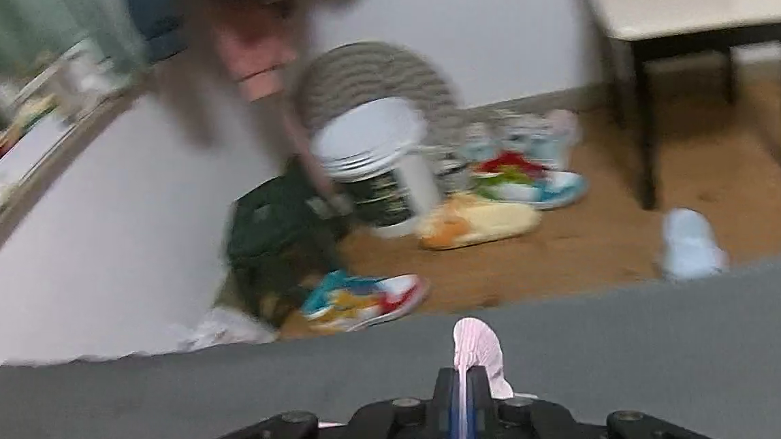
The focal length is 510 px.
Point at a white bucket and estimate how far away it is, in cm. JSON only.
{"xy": [392, 188], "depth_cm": 113.9}
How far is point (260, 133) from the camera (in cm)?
146.7
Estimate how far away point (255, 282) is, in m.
1.06
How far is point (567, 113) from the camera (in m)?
1.33
